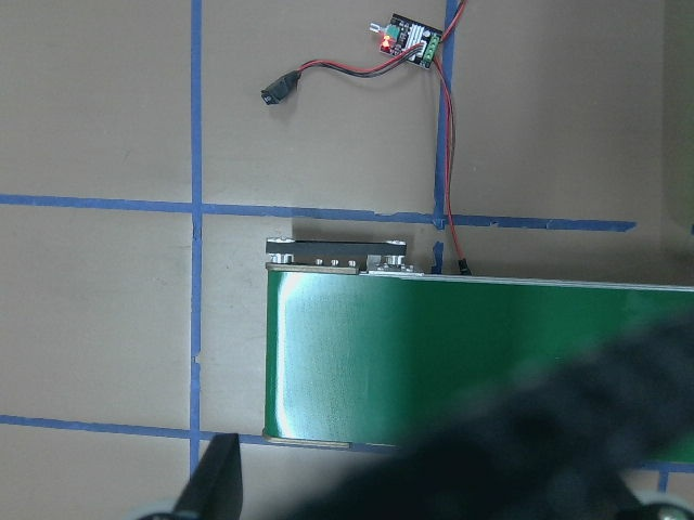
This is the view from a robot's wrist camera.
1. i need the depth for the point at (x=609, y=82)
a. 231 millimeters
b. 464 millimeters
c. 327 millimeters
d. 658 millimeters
b
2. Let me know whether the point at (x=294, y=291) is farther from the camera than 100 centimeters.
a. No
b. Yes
a
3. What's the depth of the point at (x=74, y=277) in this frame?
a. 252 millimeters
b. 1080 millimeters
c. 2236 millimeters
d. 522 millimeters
d
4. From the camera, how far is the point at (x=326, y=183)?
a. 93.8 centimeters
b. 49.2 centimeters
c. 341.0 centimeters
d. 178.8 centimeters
b
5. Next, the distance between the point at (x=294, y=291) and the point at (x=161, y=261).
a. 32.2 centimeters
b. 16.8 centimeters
b
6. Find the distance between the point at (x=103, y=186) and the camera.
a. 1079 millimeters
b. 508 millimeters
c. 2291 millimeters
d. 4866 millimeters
b
